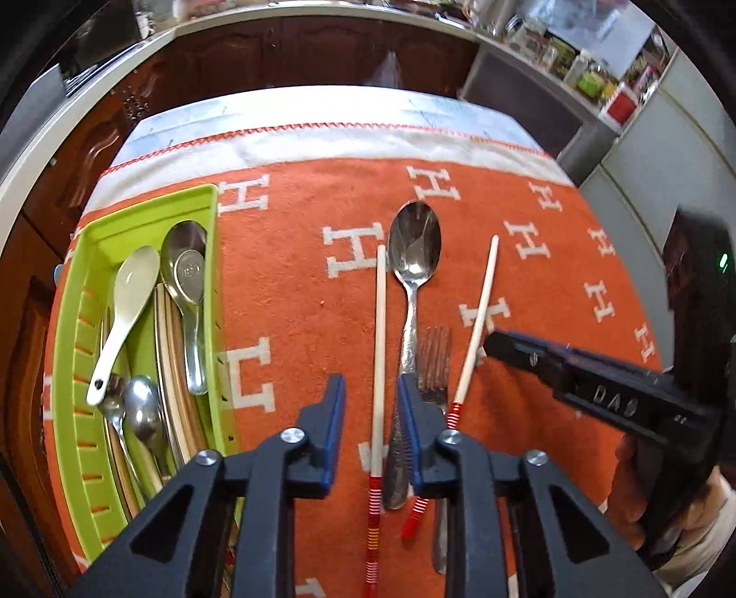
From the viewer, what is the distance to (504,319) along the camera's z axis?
19.7cm

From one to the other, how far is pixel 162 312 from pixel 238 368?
0.063 m

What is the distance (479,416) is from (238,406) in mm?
148

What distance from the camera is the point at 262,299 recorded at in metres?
0.172

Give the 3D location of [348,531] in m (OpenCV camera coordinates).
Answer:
(-0.010, 0.123, 0.123)

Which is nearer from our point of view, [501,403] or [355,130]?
[501,403]

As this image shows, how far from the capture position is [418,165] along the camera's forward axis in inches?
10.03

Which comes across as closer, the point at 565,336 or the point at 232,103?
the point at 565,336

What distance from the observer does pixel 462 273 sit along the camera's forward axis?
8.17 inches

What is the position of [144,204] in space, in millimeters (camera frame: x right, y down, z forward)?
(-148, -72, 135)

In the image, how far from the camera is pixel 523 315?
0.203 m

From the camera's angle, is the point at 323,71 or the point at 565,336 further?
the point at 323,71

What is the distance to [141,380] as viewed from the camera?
12.7cm

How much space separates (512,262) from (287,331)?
7.62 inches

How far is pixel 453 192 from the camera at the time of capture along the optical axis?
0.812 ft

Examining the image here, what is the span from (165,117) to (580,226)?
60.1cm

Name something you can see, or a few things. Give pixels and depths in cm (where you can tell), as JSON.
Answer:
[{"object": "steel spoon", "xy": [414, 258], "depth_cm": 18.9}, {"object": "fork", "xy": [435, 364], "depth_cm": 17.2}, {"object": "green utensil tray", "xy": [92, 497]}]

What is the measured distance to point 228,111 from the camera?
26.8cm
